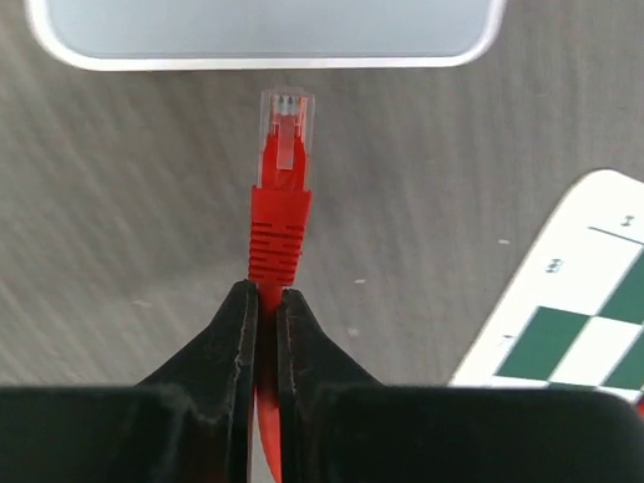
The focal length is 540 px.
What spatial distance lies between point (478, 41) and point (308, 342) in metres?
0.11

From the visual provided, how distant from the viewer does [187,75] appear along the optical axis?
13.1 centimetres

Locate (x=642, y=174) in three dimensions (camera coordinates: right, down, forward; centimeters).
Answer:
(12.2, -2.6, 21.5)

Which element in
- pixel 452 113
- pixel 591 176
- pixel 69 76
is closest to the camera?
pixel 69 76

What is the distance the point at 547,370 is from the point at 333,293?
0.420 feet

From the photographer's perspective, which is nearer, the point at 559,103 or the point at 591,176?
the point at 559,103

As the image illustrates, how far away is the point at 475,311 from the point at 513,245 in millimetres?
30

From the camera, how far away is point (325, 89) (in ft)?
0.48

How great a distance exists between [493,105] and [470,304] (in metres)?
0.08

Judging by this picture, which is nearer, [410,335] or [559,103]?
[559,103]

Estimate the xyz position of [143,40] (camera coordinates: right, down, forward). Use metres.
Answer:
(-0.042, -0.048, 0.124)

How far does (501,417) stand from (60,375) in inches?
6.16

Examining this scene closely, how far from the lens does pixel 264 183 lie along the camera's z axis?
0.391ft

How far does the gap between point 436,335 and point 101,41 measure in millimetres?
159

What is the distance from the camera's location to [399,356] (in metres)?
0.21

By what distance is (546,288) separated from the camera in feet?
0.74

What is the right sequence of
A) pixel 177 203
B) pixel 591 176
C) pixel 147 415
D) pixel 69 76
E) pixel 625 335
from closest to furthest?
pixel 147 415
pixel 69 76
pixel 177 203
pixel 591 176
pixel 625 335

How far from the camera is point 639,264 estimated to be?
242 mm

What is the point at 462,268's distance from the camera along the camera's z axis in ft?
0.66

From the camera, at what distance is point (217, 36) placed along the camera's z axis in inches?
5.11

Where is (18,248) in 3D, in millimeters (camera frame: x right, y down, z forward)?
(-80, 2, 135)

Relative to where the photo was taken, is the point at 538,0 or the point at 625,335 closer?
the point at 538,0

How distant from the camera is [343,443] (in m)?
0.03
